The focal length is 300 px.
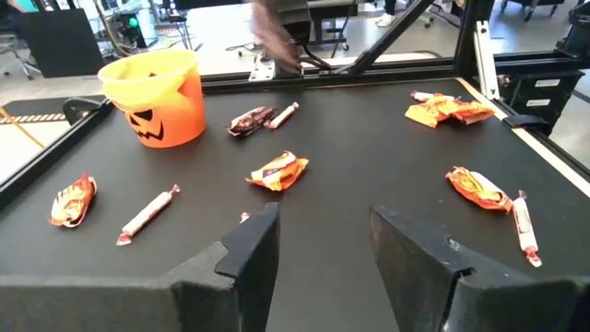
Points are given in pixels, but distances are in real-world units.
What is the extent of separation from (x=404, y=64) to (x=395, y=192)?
410 mm

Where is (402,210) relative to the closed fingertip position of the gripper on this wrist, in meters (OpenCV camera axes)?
(0.105, 0.027, 0.217)

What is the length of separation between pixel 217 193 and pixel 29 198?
0.257 m

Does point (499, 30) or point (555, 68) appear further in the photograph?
point (499, 30)

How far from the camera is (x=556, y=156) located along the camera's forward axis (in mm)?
382

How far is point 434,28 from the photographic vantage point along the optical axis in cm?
364.0

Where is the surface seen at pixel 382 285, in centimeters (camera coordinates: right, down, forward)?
(7.4, 10.2, 25.9)

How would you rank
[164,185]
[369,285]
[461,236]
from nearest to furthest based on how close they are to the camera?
[369,285] → [461,236] → [164,185]

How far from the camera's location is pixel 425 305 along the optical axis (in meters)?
0.069

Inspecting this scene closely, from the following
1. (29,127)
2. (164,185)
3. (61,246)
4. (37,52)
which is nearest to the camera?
(61,246)

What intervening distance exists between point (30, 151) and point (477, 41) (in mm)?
2926

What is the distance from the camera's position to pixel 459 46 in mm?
597

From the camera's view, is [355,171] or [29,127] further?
[29,127]

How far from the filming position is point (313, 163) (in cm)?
40.8

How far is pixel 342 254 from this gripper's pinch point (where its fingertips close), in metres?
0.193

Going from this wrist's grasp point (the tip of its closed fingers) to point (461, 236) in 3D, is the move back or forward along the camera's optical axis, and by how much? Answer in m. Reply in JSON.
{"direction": "forward", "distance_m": 0.184}

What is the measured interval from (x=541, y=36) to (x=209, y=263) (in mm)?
4286

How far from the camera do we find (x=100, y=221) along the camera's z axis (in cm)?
35.0

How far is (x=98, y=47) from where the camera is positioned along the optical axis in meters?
3.424

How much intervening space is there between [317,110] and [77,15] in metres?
3.993

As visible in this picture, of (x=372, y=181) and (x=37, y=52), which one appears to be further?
(x=37, y=52)

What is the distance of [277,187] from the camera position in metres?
0.354

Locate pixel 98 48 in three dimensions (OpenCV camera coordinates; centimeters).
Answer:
(-231.3, -139.7, 343.3)

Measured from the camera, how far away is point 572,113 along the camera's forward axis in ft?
6.737

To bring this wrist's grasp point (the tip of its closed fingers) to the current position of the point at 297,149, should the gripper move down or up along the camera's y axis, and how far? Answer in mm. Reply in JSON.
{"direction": "up", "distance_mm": 47}

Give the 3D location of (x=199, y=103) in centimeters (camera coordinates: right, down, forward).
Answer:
(-15.8, -10.5, 48.1)

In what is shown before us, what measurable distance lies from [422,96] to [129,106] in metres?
0.476
